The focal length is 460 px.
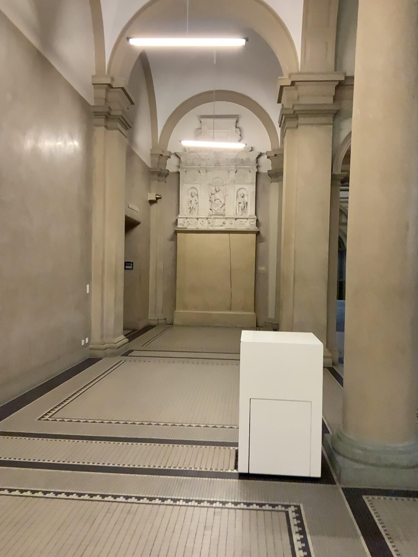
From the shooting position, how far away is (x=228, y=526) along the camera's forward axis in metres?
2.73

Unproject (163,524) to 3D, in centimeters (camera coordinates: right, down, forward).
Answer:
(-28, 146, 274)

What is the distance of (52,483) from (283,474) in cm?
163

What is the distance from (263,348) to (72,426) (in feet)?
6.90

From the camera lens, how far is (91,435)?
163 inches

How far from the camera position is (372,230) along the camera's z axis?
134 inches

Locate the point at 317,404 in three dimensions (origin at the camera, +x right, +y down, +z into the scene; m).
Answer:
(0.78, 0.93, 3.37)

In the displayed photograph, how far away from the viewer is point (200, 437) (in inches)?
164

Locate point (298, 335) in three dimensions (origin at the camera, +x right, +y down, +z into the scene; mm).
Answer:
(679, 448, 3561)

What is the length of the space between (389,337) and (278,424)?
1.03m

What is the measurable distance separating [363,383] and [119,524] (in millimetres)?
1951

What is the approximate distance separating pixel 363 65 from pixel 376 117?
43 centimetres

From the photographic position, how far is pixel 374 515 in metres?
2.87

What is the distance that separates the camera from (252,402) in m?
3.40

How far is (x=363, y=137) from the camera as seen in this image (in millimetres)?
3432

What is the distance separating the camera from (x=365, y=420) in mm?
3473

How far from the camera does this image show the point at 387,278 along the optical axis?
3363mm
